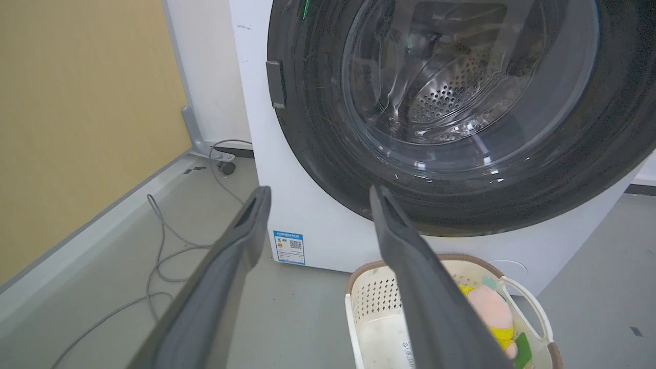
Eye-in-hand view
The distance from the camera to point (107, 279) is 64.2 cm.
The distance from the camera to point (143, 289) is 61.9 cm.
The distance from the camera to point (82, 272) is 66.0 cm.
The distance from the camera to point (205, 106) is 103.6 cm.
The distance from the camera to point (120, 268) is 67.3 cm.
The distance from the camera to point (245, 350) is 50.2 cm.
